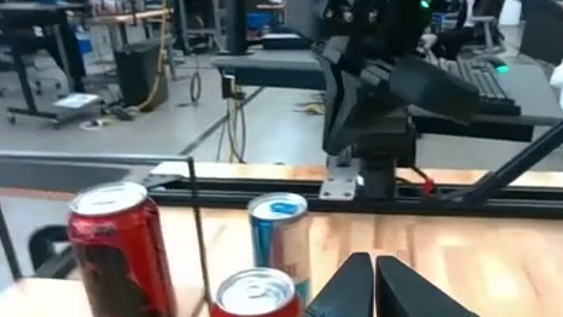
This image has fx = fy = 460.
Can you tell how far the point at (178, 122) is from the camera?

3931 mm

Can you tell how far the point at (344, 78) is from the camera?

357 mm

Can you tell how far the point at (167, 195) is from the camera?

720 mm

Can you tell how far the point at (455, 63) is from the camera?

1235 mm

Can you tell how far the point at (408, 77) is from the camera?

295 mm

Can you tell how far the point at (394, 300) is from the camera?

79 mm

